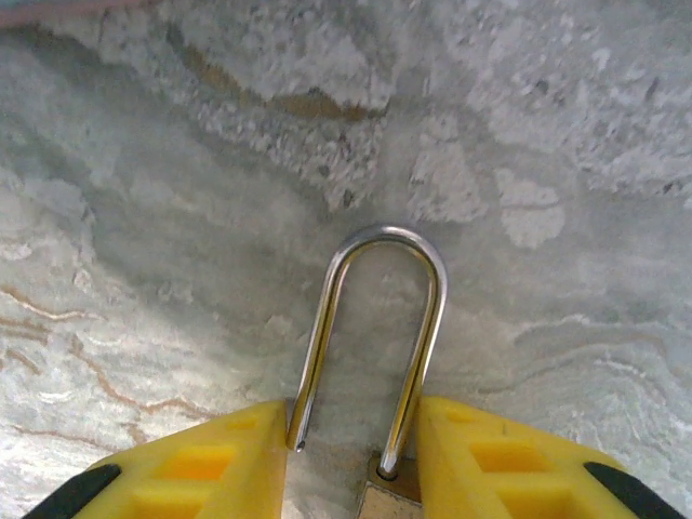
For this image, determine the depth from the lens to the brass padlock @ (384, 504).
9.8 centimeters

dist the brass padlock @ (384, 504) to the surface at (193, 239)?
7.4 centimeters

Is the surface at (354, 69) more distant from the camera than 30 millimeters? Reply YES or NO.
YES

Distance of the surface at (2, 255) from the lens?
8.8 centimeters

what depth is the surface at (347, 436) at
9.8 centimeters

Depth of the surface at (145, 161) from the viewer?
8.0 centimeters

